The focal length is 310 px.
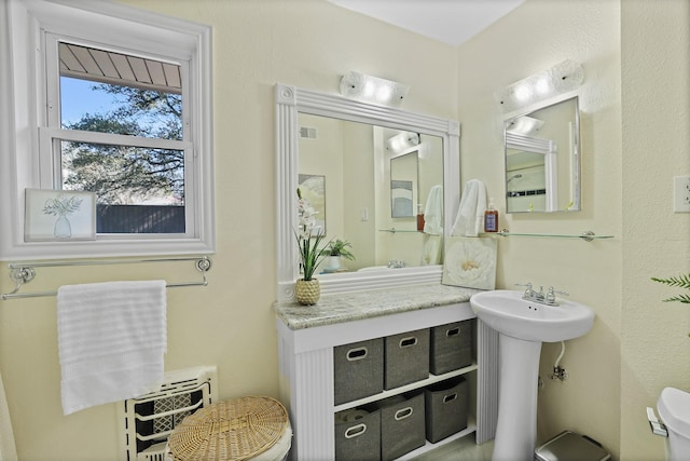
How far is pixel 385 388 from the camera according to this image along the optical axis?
1479 mm

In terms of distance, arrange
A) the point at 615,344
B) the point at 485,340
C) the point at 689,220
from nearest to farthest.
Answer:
the point at 689,220, the point at 615,344, the point at 485,340

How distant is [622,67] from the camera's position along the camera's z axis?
1.28m

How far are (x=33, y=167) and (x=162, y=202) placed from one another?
0.47 metres

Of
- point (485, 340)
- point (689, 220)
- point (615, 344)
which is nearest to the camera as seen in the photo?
point (689, 220)

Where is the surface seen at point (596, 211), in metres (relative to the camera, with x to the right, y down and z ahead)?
(1.17, -0.09, 1.42)

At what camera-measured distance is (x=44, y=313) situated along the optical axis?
1.21m

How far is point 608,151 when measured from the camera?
1380 mm

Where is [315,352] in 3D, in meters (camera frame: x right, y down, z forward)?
(-0.13, 0.52, 1.30)

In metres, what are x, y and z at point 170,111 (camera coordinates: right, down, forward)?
(-0.86, -0.58, 1.50)

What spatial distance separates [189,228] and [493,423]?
199cm

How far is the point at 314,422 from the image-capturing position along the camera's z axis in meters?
1.30

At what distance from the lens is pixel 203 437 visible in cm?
117

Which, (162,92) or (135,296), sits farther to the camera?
(162,92)

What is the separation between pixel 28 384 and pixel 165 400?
0.49 m

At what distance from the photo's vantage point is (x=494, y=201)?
6.18 feet

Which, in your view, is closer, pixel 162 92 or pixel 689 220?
pixel 689 220

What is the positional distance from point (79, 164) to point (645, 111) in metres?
2.37

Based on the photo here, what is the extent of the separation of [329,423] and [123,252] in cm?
115

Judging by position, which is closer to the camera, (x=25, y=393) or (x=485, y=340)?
(x=25, y=393)

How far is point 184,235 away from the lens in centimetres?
148

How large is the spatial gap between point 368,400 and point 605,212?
1.39 metres

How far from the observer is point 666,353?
3.84ft
